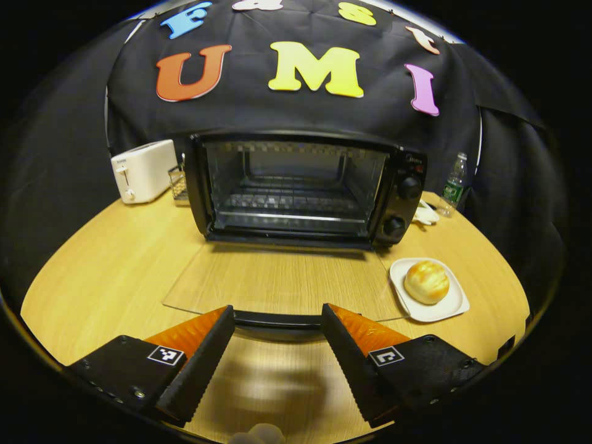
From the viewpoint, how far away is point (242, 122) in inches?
20.58

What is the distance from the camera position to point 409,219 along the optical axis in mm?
261

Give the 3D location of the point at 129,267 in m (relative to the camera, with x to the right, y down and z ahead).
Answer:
(-0.270, 0.083, 0.226)

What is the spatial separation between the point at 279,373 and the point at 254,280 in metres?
0.140

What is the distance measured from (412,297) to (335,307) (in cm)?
16.3

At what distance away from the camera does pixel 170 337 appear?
0.078 m

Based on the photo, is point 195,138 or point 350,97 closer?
point 195,138

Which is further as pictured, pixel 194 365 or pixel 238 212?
pixel 238 212

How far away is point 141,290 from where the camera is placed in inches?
7.80

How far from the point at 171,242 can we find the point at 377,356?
0.345 meters

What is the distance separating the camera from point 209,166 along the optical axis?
24.4 cm

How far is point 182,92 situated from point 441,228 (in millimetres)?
891

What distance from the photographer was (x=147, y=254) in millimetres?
258

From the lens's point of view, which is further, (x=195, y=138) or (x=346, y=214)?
(x=346, y=214)

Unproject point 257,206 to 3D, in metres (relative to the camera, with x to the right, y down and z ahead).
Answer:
(-0.064, -0.029, 0.320)

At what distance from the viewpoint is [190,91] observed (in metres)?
0.439

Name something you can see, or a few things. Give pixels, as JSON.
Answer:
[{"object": "small white plate", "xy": [448, 308]}, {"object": "round wooden table", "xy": [106, 271]}]

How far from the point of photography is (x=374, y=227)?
279 millimetres
